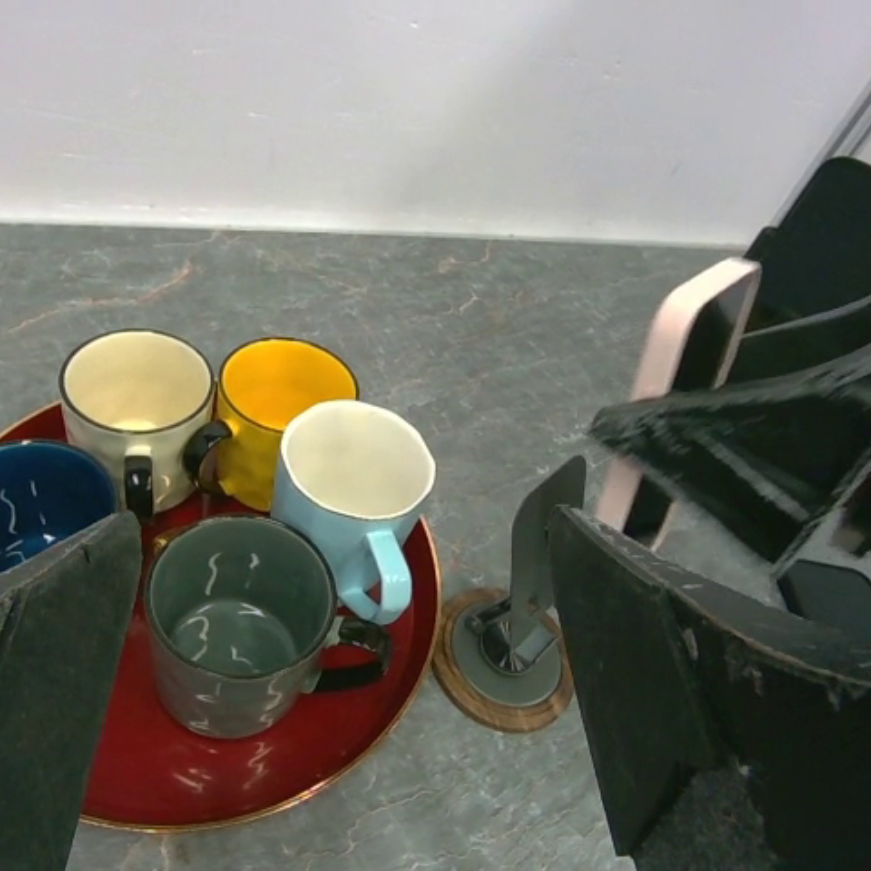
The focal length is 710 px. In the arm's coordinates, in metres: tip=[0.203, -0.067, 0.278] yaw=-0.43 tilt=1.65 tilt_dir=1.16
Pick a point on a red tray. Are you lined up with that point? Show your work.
Red tray: at (162, 779)
Spot straight below the gripper: (238, 865)
Error right in the image ≈ -0.042 m
Error up in the image ≈ 0.035 m
Image right, in the arm's axes = (cos(yaw), sin(yaw)) = (cos(-0.43), sin(-0.43)) = (0.909, -0.417)
Image up, in the arm's axes = (-sin(yaw), cos(yaw)) = (0.417, 0.909)
Move = error right × image right + error up × image up = -0.042 × (0.909, -0.417) + 0.035 × (0.417, 0.909) = (-0.024, 0.049) m
New position = tip + move = (0.203, -0.067) + (-0.024, 0.049) = (0.179, -0.018) m
Distance to move = √((-0.024)² + 0.049²) = 0.055 m
Lined up (within 0.02 m)? 0.055 ≥ 0.02, so no
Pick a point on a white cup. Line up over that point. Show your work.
White cup: at (137, 389)
Spot straight below the gripper: (238, 865)
Error right in the image ≈ -0.098 m
Error up in the image ≈ 0.253 m
Image right, in the arm's axes = (cos(yaw), sin(yaw)) = (cos(-0.43), sin(-0.43)) = (0.909, -0.417)
Image up, in the arm's axes = (-sin(yaw), cos(yaw)) = (0.417, 0.909)
Move = error right × image right + error up × image up = -0.098 × (0.909, -0.417) + 0.253 × (0.417, 0.909) = (0.016, 0.271) m
New position = tip + move = (0.203, -0.067) + (0.016, 0.271) = (0.219, 0.204) m
Distance to move = √(0.016² + 0.271²) = 0.271 m
Lined up before moving (within 0.02 m)? 0.271 ≥ 0.02, so no
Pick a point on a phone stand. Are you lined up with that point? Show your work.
Phone stand: at (496, 626)
Spot straight below the gripper: (238, 865)
Error right in the image ≈ 0.140 m
Error up in the image ≈ 0.130 m
Image right, in the arm's axes = (cos(yaw), sin(yaw)) = (cos(-0.43), sin(-0.43)) = (0.909, -0.417)
Image up, in the arm's axes = (-sin(yaw), cos(yaw)) = (0.417, 0.909)
Move = error right × image right + error up × image up = 0.140 × (0.909, -0.417) + 0.130 × (0.417, 0.909) = (0.181, 0.060) m
New position = tip + move = (0.203, -0.067) + (0.181, 0.060) = (0.384, -0.007) m
Distance to move = √(0.181² + 0.060²) = 0.191 m
Lined up (within 0.02 m)? 0.191 ≥ 0.02, so no
